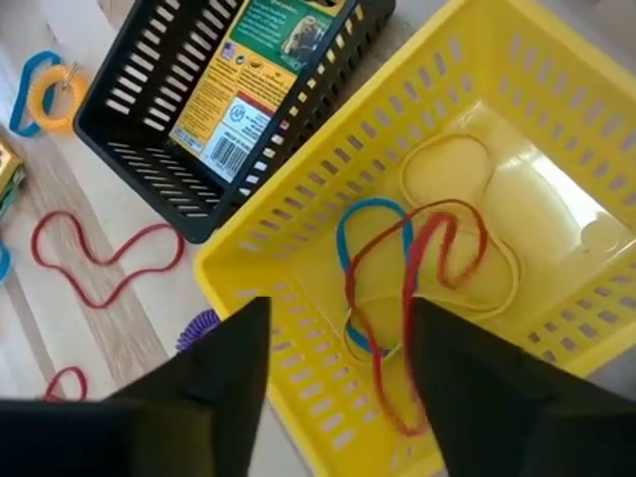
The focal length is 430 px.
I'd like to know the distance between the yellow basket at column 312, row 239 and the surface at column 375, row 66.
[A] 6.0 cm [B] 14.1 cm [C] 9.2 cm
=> [C] 9.2 cm
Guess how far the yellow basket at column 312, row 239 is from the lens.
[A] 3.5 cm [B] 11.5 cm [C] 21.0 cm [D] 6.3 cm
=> [C] 21.0 cm
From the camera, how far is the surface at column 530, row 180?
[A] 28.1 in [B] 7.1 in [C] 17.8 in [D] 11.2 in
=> [B] 7.1 in
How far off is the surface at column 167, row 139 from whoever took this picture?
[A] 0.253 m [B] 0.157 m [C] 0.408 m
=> [A] 0.253 m
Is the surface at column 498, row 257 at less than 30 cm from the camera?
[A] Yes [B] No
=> [A] Yes
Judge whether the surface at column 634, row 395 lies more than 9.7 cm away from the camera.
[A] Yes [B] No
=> [A] Yes
